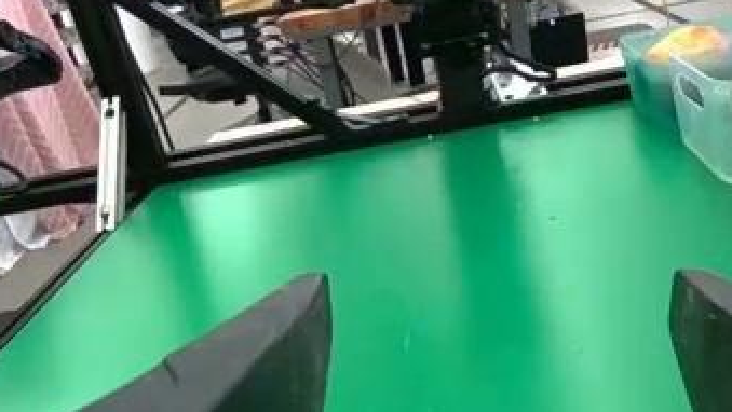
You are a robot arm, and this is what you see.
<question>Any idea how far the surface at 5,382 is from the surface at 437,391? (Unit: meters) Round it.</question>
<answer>0.30 m</answer>
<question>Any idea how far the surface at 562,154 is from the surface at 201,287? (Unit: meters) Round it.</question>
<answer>0.34 m</answer>
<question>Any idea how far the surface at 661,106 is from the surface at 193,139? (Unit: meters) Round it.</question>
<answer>0.63 m</answer>
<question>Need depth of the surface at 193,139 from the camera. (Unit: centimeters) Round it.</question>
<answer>99 cm</answer>
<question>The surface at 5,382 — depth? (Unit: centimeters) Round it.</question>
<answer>49 cm</answer>
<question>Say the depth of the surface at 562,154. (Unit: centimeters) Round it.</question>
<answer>63 cm</answer>
